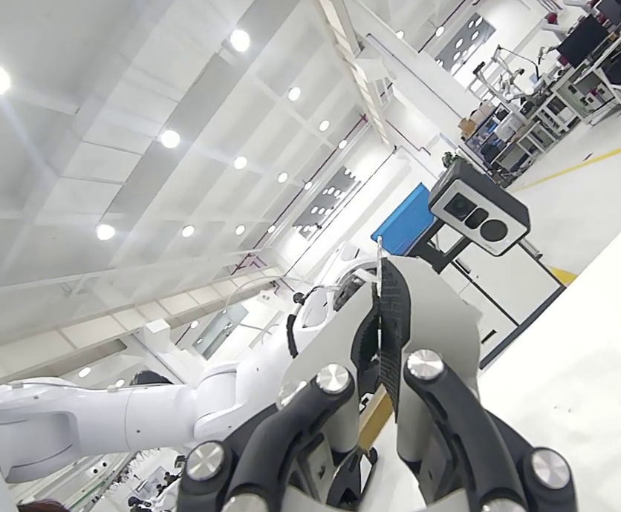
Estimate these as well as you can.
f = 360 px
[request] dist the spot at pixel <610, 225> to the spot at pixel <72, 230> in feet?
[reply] My estimate is 16.1 feet.
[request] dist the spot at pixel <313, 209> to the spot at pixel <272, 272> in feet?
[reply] My estimate is 4.5 feet.
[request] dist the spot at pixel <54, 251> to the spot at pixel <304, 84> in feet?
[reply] My estimate is 12.5 feet.
